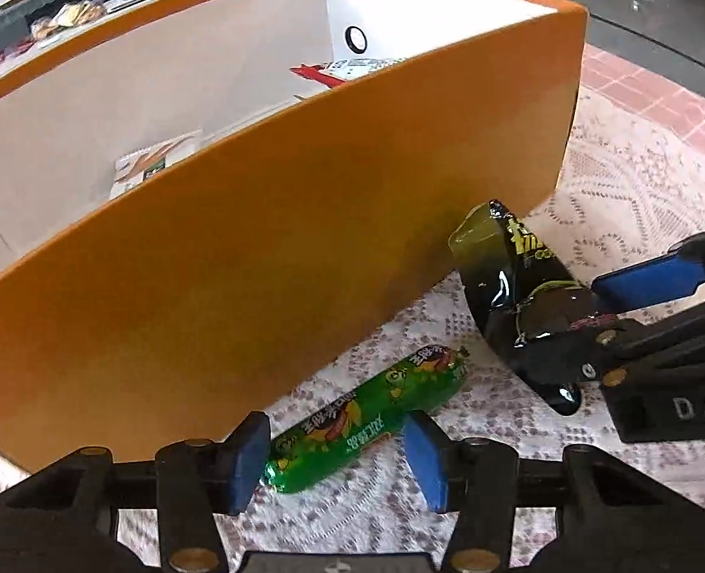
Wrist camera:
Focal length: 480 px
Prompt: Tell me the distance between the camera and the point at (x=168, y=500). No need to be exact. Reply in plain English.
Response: About 7 centimeters from the camera.

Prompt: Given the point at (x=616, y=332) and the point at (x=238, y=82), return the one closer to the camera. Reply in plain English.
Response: The point at (x=616, y=332), by the look of it.

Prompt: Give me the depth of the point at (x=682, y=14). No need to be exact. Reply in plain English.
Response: Approximately 196 centimeters.

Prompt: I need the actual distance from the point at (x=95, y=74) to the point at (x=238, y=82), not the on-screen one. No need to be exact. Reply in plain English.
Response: Somewhere around 11 centimeters.

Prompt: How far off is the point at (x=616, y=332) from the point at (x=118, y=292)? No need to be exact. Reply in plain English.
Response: I get 14 centimeters.

